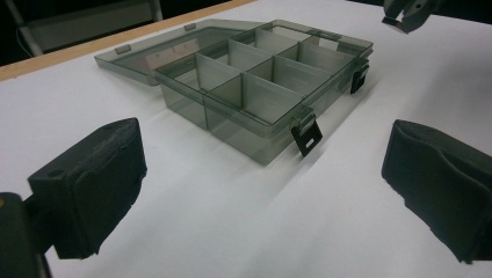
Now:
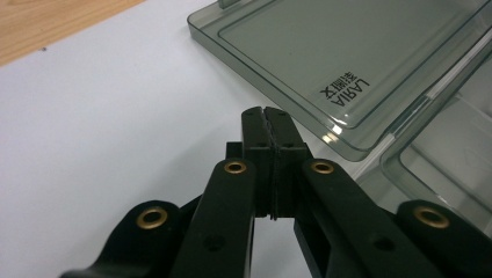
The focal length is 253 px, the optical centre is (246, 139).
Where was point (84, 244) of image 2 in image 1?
[12, 136]
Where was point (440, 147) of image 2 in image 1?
[206, 80]
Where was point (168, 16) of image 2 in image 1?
[88, 61]
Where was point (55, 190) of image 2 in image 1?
[3, 121]
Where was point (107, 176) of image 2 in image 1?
[34, 115]
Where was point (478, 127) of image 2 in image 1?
[206, 61]
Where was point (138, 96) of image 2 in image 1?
[61, 88]
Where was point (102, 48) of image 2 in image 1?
[47, 74]
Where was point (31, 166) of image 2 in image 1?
out of view
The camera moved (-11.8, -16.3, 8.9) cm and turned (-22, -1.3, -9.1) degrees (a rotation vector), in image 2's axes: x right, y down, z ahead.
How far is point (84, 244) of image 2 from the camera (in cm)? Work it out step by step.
Same point in image 1: (12, 136)
Lens distortion: small
Without the rotation = (12, 136) rotated by (22, 1.3, 9.1) degrees = (8, -7)
Shift in y = -7 - 244 = -251 px
Pixels from centre = -7 - 139 = -146 px
Depth = (focal length * move down - pixels from centre * move ahead) / shift = (253 * (-16.3) - (-146) * 8.9) / (-251) = (-4123.9 - (-1299.4)) / (-251) = -2824.5 / (-251) = 11.3 cm
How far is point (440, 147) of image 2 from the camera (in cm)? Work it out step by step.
Same point in image 1: (206, 80)
Lens distortion: small
Without the rotation = (206, 80) rotated by (22, 1.3, 9.1) degrees = (225, -45)
Shift in x = 225 - 440 = -215 px
Pixels from centre = 225 - 246 = -21 px
Depth = (focal length * move right - pixels from centre * move ahead) / shift = (253 * (-11.8) - (-21) * 8.9) / (-215) = (-2985.4 - (-186.9)) / (-215) = -2798.5 / (-215) = 13.0 cm
